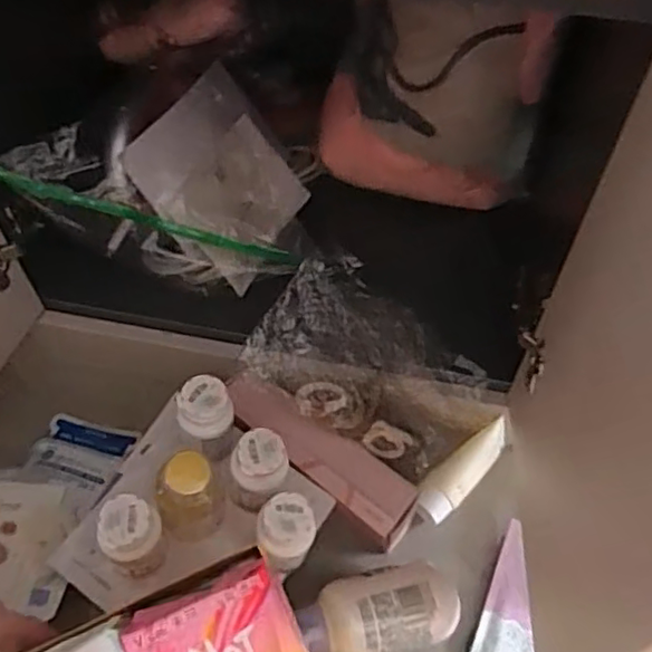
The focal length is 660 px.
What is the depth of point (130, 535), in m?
0.529
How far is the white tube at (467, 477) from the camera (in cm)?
70.2
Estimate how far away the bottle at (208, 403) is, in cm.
59.2
